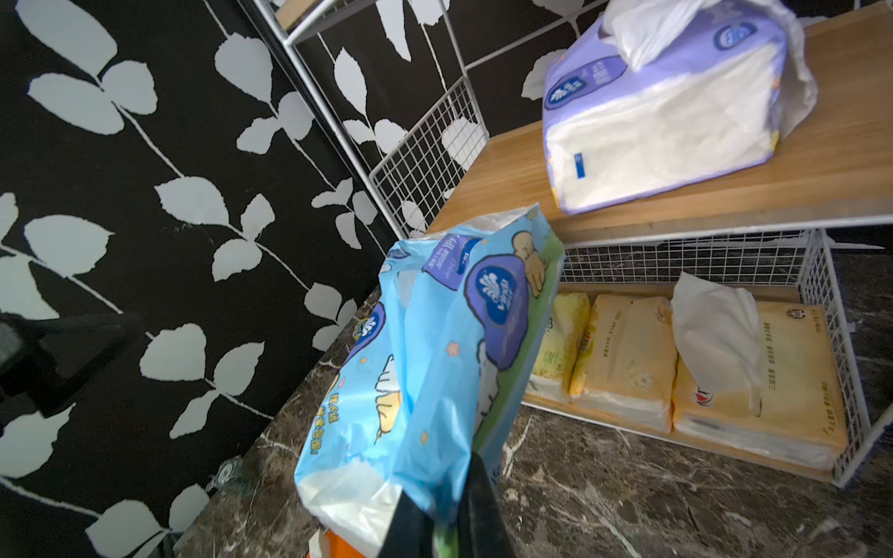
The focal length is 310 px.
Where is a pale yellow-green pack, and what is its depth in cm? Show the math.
Location: (553, 368)
Edges: (546, 397), (572, 293)
Size in the image = sqrt((572 - 546)^2 + (397 - 293)^2) = 107 px
True size ≈ 12.4 cm
Depth = focal length * true size / size in the image = 310 * 12.4 / 107 = 35.9 cm
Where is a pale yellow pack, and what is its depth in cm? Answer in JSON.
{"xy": [798, 428], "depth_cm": 22.6}
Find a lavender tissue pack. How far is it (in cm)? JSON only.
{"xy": [680, 86], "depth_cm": 13.8}
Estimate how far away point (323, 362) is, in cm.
66.8
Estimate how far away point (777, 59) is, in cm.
12.9
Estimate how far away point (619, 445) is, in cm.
32.5
